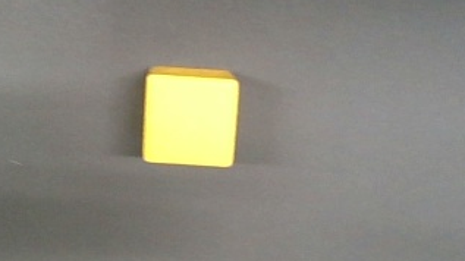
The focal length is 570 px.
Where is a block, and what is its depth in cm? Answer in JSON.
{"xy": [191, 104], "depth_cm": 31.2}
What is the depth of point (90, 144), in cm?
36.8
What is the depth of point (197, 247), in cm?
38.1
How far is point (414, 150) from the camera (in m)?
0.37
